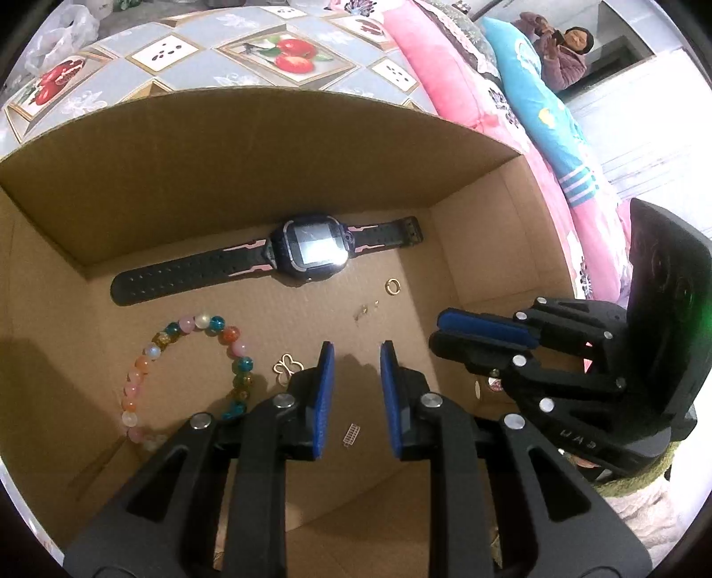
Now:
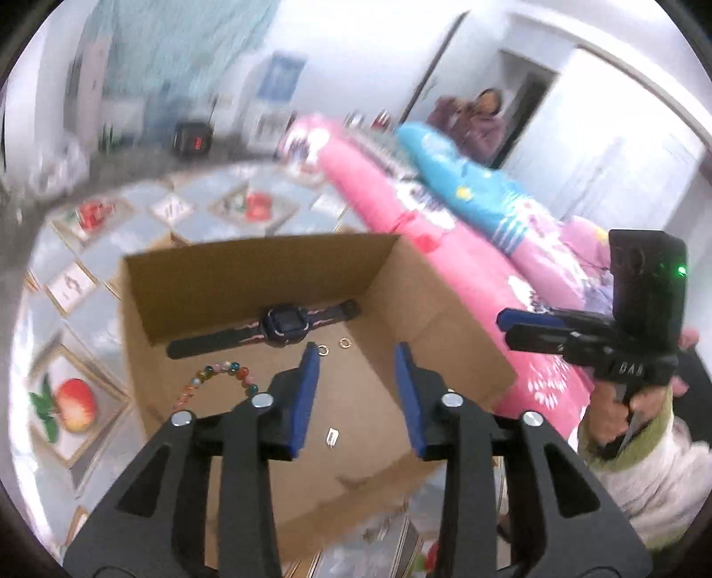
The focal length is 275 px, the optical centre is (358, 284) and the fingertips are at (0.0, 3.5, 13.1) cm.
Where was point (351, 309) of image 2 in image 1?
[411, 230]
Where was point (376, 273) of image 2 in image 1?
[467, 183]
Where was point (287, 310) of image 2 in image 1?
[316, 222]
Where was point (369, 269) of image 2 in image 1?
[455, 175]
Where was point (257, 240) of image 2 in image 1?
[287, 96]
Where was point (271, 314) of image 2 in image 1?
[289, 228]
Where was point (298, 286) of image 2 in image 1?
[340, 185]
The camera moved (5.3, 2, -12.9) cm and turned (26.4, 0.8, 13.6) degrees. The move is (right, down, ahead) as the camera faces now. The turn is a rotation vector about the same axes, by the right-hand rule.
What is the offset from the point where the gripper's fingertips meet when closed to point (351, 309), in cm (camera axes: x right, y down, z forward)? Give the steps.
In image 1: (411, 230)
Lens distortion: small
Without the rotation = (411, 230) rotated by (-26.4, -0.8, -13.6) degrees = (408, 347)
Shift in x = 408 - 351 = 57 px
Pixels from centre = 408 - 358 = 50 px
Depth = (focal length * move right - pixels from centre * move ahead) / shift = (275 * 5.3 - 50 * (-12.9)) / 57 = (1457.5 - (-645)) / 57 = 2102.5 / 57 = 36.9 cm
Right of the camera = (x - centre x) * depth / focal length = (351 - 358) * 36.9 / 275 = -0.9 cm
Down from the camera = (y - centre y) * depth / focal length = (309 - 284) * 36.9 / 275 = 3.4 cm
Offset = (right, down, depth) - fingertips = (-0.9, 3.4, 36.9) - (0.0, 3.5, 13.1) = (-0.9, -0.1, 23.8) cm
Between the fingers? no
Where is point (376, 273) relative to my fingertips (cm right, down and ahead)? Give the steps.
In image 1: (467, 183)
Lens distortion: noticeable, but triangulation still works here
Without the rotation = (467, 183) rotated by (-26.4, -0.8, -13.6) degrees = (445, 293)
Shift in x = 445 - 376 = 69 px
Pixels from centre = 445 - 358 = 87 px
Depth = (focal length * move right - pixels from centre * move ahead) / shift = (275 * 5.3 - 87 * (-12.9)) / 69 = (1457.5 - (-1122.3)) / 69 = 2579.8 / 69 = 37.4 cm
Right of the camera = (x - centre x) * depth / focal length = (376 - 358) * 37.4 / 275 = 2.4 cm
Down from the camera = (y - centre y) * depth / focal length = (273 - 284) * 37.4 / 275 = -1.5 cm
Offset = (right, down, depth) - fingertips = (2.4, -1.5, 37.4) - (0.0, 3.5, 13.1) = (2.4, -5.0, 24.3) cm
Between the fingers? no
